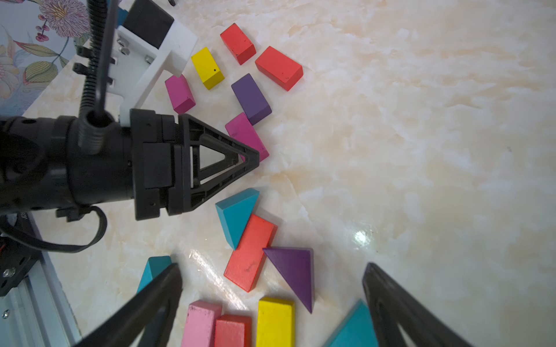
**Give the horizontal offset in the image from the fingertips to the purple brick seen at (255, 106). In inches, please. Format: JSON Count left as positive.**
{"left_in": 0.8}

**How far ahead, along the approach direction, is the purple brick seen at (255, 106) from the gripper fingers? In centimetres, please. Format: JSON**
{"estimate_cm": 17.7}

